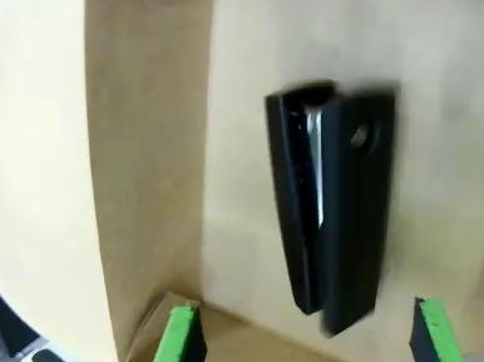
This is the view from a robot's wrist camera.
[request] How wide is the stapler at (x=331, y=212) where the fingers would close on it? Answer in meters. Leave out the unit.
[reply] 0.053
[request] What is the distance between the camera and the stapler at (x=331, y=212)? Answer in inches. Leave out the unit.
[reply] 7.8
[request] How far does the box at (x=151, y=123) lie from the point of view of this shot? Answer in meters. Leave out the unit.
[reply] 0.212
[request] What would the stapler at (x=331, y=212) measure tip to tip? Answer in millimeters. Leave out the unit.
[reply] 129
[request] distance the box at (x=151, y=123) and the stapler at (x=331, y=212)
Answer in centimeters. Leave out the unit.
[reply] 9.6
